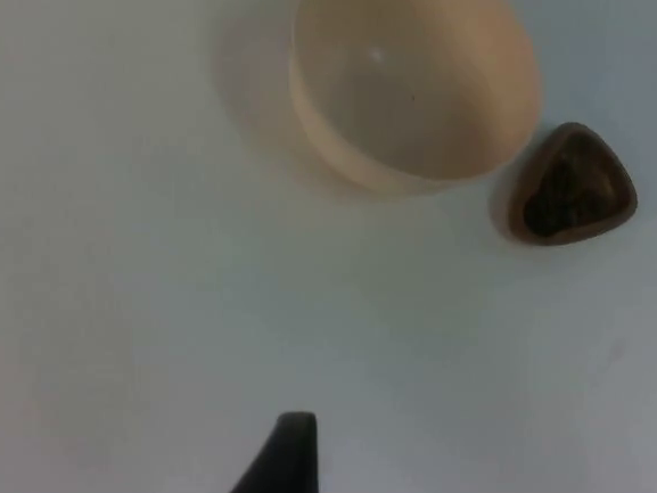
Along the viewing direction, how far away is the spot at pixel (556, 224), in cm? 42.7 cm
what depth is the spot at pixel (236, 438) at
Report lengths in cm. 34.4 cm
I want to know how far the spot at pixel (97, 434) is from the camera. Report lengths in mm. 324 mm
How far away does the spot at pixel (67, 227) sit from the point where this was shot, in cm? 35.4 cm
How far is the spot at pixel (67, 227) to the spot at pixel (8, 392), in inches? 3.3 in
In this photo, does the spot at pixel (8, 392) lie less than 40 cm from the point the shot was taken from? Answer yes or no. yes
